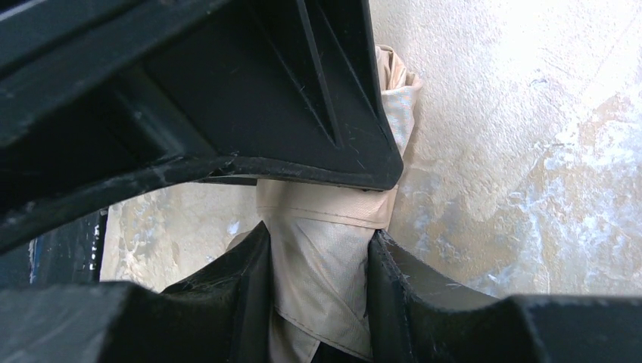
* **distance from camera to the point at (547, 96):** 13 centimetres
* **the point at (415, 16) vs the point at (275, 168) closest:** The point at (275, 168)
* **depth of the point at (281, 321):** 11 centimetres
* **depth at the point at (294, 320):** 11 centimetres
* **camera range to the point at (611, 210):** 12 centimetres
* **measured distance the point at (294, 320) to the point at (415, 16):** 13 centimetres
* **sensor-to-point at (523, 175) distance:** 13 centimetres
